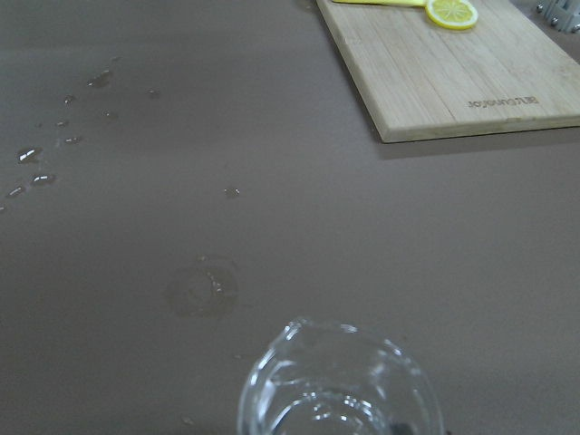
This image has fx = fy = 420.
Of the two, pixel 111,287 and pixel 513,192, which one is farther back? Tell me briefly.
I think pixel 513,192.
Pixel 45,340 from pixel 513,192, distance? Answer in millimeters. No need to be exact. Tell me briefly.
About 348 millimetres.
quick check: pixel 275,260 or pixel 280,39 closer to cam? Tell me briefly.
Pixel 275,260 is nearer.
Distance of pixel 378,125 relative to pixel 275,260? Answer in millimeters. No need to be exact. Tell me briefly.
About 165 millimetres.
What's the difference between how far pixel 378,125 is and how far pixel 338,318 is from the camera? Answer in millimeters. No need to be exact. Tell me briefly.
Looks like 110 millimetres.
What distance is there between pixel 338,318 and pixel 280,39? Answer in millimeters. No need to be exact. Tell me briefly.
Best guess: 339 millimetres.
